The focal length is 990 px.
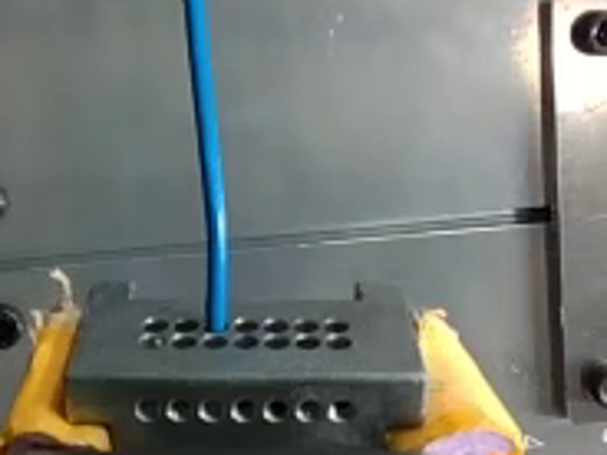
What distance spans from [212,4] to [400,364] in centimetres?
12.8

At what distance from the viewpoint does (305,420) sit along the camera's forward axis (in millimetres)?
112

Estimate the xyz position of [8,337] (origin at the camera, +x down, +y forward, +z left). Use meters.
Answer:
(0.026, 0.230, 0.069)

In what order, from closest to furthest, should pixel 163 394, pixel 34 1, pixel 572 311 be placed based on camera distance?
pixel 163 394, pixel 34 1, pixel 572 311

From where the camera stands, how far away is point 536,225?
0.24 meters

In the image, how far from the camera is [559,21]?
223 mm

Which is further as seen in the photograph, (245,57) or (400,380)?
(245,57)

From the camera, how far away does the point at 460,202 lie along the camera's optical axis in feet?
0.76

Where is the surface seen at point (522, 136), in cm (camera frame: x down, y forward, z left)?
(-2.1, 23.1, -5.0)

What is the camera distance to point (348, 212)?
0.23 metres

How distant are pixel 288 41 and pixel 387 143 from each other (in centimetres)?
3.2

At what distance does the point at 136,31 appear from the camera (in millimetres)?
219

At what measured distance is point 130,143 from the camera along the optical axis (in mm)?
224

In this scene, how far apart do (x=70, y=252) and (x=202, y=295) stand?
0.03 m

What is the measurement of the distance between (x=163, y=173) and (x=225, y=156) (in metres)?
0.01

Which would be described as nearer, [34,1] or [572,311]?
[34,1]

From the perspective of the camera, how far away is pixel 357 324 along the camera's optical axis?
12.1 centimetres
